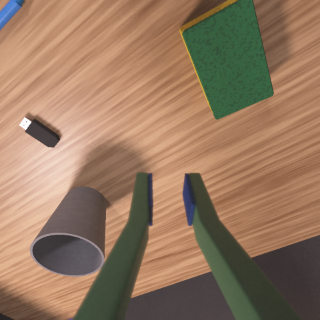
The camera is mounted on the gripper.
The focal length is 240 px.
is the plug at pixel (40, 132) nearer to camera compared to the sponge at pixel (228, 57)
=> No.
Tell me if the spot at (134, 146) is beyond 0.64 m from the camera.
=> No.
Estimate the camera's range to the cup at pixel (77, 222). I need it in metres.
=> 0.277 m.
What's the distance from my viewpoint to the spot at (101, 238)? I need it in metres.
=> 0.291 m.
